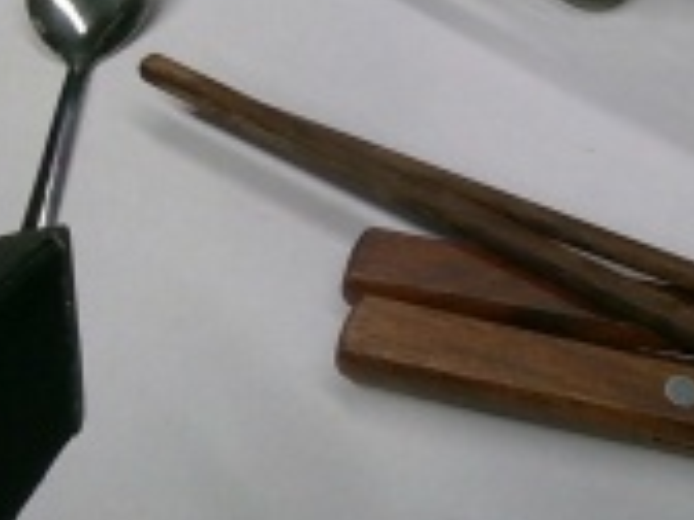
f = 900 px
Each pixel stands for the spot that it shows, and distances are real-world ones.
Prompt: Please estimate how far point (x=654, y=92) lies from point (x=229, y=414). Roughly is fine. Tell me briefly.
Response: The distance from point (x=654, y=92) to point (x=229, y=414) is 127 mm.

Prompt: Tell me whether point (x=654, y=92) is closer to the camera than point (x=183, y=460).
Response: no

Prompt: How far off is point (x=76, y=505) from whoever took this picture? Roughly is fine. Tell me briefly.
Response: Point (x=76, y=505) lies at roughly 160 mm from the camera.

